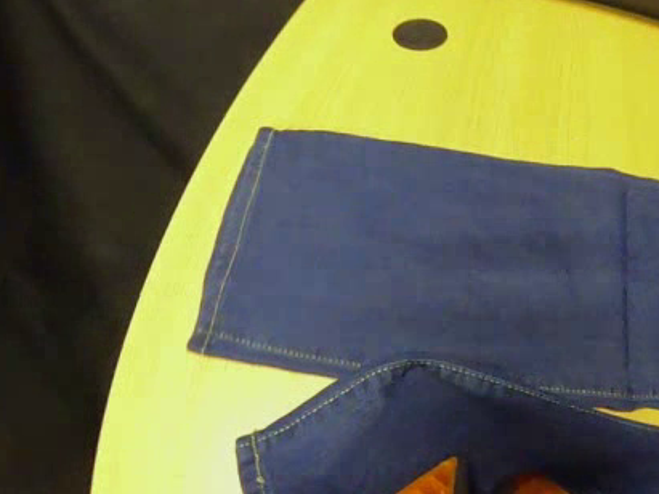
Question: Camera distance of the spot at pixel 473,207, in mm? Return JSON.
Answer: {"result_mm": 351}

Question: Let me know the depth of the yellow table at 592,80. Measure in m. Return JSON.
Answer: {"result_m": 0.415}

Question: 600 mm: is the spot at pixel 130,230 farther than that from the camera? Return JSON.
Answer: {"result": true}

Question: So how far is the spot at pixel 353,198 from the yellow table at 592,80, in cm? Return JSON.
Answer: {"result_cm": 26.7}

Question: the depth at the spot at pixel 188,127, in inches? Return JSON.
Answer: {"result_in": 29.8}

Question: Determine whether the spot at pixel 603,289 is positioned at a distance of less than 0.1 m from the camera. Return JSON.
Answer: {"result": false}

